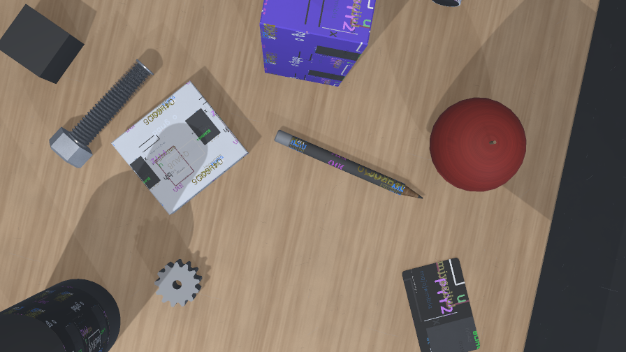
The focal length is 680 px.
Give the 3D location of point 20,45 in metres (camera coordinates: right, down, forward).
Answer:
(-0.239, -0.107, 0.555)

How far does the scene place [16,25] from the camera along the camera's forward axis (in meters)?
0.555

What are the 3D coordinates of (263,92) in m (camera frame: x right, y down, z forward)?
(-0.044, -0.075, 0.609)

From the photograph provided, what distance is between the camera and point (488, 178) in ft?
1.819

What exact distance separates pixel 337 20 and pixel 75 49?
283 mm

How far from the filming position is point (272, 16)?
41.0 centimetres

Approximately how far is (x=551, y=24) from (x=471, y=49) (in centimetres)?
7.8

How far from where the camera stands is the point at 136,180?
603mm

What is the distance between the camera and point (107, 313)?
568 millimetres

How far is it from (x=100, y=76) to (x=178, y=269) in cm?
18.4

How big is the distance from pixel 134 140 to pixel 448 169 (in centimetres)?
26.5

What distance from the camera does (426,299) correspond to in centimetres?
61.6

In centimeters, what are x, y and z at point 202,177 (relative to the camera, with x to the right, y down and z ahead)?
(-9.4, 0.1, 57.8)

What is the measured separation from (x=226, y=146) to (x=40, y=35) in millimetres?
175

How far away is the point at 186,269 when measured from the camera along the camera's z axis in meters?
0.584

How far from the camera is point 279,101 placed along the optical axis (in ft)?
1.999

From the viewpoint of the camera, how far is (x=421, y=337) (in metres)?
0.616

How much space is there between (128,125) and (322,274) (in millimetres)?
218
